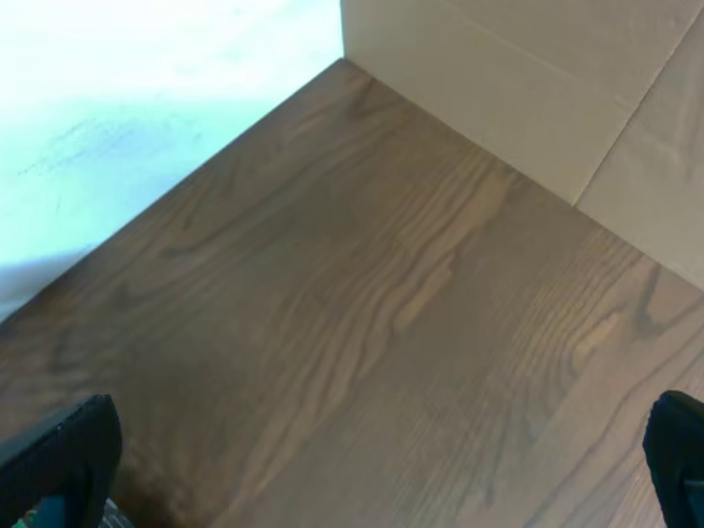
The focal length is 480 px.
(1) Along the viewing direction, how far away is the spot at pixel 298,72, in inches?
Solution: 27.0
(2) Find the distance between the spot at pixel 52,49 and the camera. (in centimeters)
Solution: 43.1
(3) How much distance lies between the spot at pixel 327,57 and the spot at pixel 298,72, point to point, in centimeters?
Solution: 5.8
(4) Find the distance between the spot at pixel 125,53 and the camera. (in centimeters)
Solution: 48.2
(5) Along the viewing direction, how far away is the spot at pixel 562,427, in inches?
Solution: 19.1
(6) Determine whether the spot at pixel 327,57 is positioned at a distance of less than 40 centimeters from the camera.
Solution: No.
